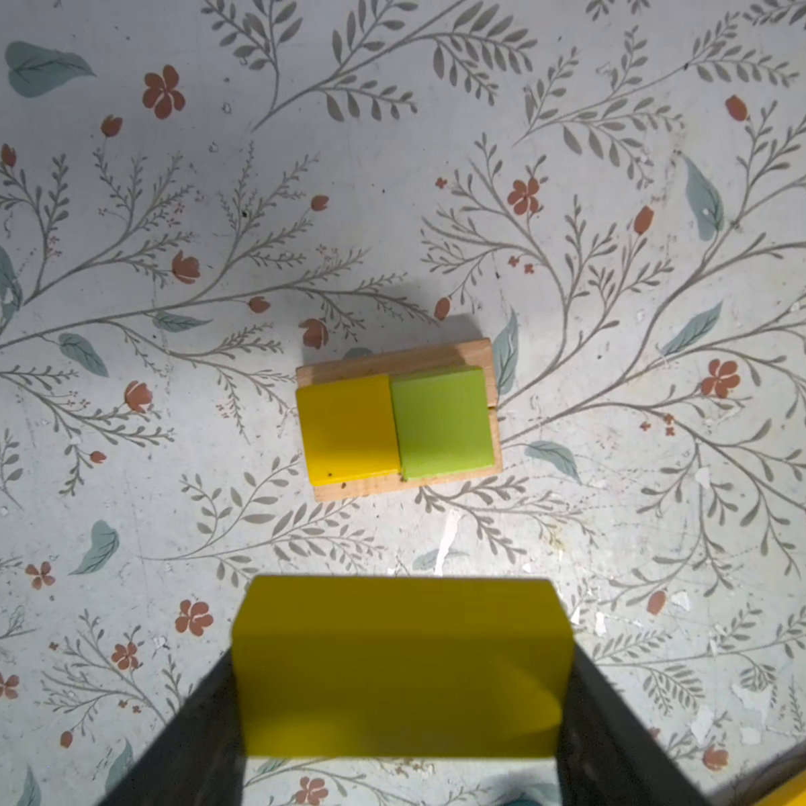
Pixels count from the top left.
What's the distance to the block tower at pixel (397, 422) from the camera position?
14.4 cm

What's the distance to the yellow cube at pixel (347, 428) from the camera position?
14.5 cm

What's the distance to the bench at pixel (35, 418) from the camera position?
18.9 cm

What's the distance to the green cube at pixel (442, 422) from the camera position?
14.4 cm

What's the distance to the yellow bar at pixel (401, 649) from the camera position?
8.0 cm

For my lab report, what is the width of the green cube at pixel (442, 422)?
3.0 cm

